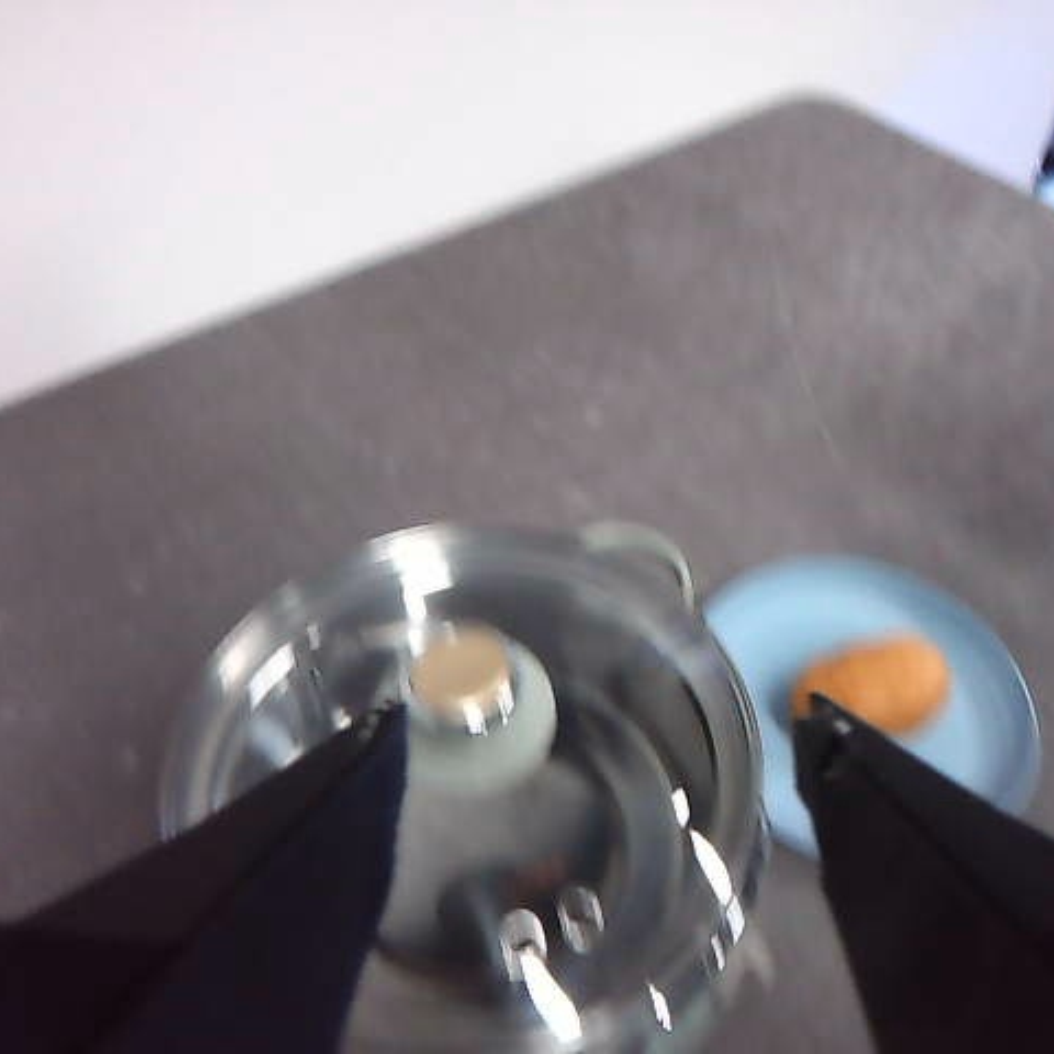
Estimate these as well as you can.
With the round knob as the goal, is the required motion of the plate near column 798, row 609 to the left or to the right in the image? Left
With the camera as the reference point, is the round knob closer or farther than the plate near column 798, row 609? Closer
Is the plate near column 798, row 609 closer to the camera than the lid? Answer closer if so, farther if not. Farther
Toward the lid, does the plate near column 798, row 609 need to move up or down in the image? Down
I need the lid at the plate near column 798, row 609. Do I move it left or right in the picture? Right
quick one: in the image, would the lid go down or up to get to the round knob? Up
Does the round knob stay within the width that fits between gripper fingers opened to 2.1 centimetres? Nope
